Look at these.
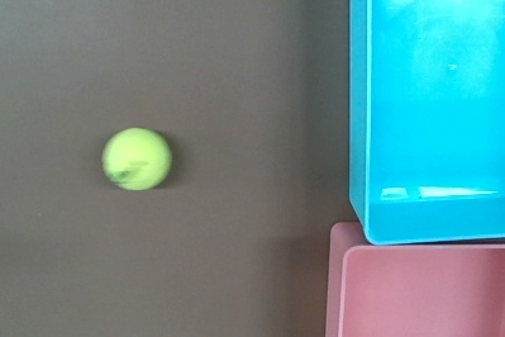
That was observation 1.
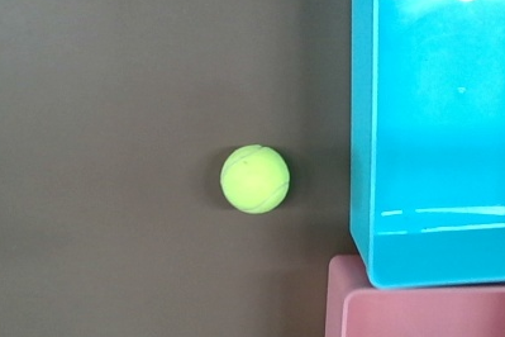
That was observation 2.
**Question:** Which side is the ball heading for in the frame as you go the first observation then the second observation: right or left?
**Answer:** right

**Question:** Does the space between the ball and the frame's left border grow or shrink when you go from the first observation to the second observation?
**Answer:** grow

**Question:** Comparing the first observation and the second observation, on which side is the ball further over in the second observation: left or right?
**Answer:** right

